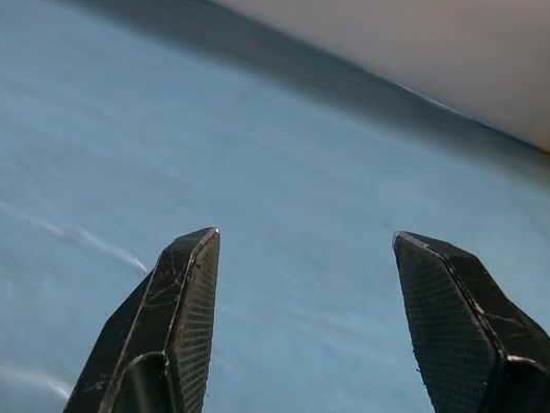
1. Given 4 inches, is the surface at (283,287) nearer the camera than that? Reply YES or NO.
NO
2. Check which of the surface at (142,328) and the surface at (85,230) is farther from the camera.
The surface at (85,230)
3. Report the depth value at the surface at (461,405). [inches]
2.8 inches
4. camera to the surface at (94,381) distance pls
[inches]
2.3 inches
